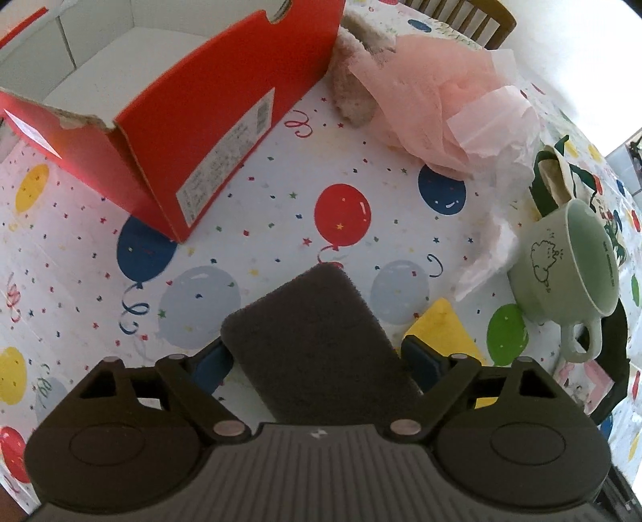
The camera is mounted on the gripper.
Point (546,280) is how far from the camera? Round it.
approximately 0.16 m

Please report the distance between the lens and point (244,267). Round it.
approximately 0.17 m

Depth estimate for point (478,314), please. Round it.
approximately 0.19 m

I'm wondering how far point (470,66) is from point (288,491). Round it.
approximately 0.23 m

Determine whether point (424,353) is positioned farther from the camera than point (470,66). Yes or no?
no

Looking at this photo, what's the depth of point (288,491)? Round it.
approximately 0.04 m

Distance of point (177,391) from the lens? Round it.
approximately 0.07 m

